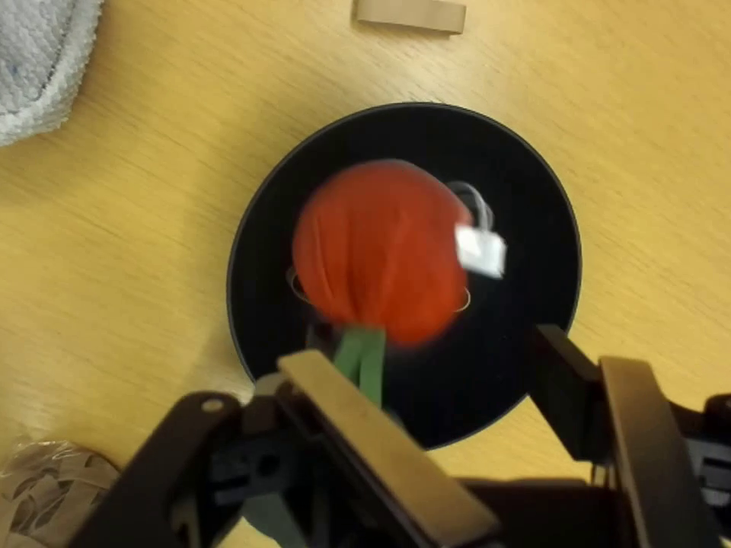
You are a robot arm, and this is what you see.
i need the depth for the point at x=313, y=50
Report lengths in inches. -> 11.4
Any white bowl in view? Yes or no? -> No.
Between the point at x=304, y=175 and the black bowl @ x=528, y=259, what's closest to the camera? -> point at x=304, y=175
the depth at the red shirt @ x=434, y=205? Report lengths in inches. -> Not in view.
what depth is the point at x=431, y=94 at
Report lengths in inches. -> 12.1
